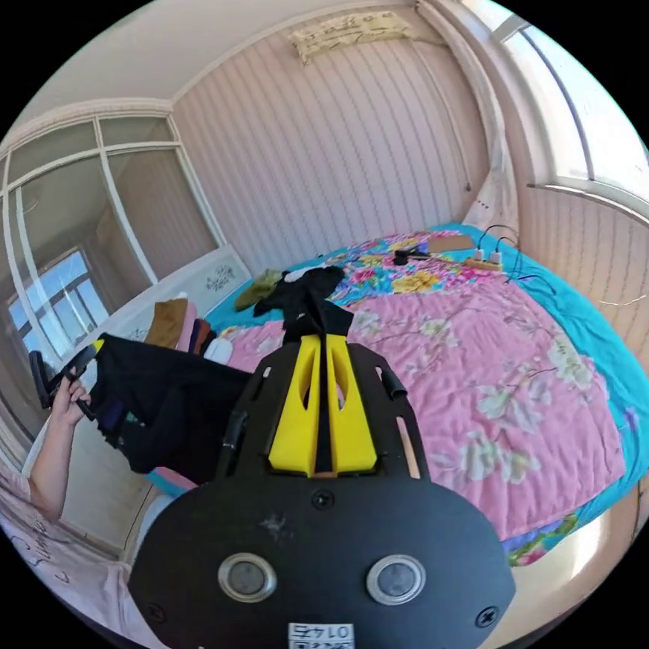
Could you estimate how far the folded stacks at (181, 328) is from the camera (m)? I'd say 0.534 m.
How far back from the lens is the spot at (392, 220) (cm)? 126.4 cm or so.
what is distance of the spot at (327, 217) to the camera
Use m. Depth: 1.349 m.
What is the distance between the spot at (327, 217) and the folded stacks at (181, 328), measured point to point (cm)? Just about 119.6 cm.
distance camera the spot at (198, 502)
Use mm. Looks like 37 mm.
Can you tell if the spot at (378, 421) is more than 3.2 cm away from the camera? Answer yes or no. Yes
